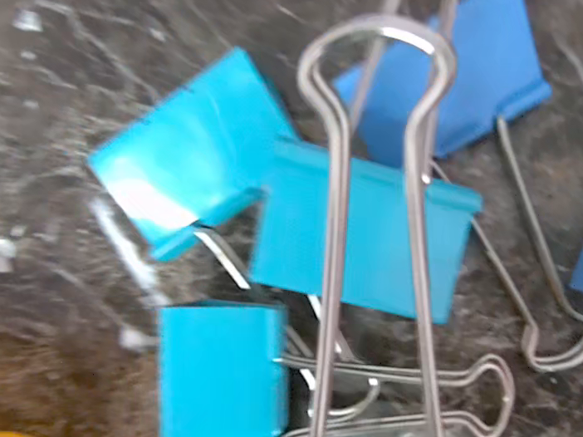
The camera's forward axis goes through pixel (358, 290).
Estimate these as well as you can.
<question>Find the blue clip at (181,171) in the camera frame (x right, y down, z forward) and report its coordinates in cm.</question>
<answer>(-4.8, -3.0, 15.0)</answer>
